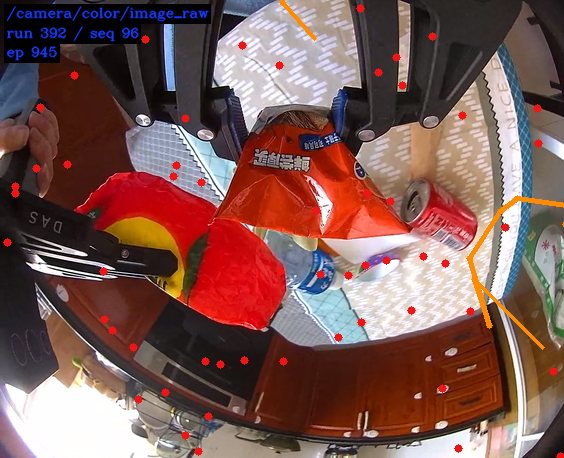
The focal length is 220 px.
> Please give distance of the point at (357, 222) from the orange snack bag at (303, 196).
2.7 centimetres
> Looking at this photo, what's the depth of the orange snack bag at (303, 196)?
8.8 centimetres
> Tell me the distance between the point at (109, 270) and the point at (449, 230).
30.6 centimetres
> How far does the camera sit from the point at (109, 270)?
10.1 centimetres
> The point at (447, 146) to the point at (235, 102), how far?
23.8 centimetres
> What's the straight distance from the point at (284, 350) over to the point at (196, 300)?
121.1 centimetres
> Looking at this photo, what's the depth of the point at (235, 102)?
7.3 centimetres
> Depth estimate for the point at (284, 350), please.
114.5 centimetres
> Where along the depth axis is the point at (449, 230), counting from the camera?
19.1 centimetres
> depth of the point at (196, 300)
13.9 centimetres
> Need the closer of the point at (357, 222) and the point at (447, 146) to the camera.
The point at (357, 222)
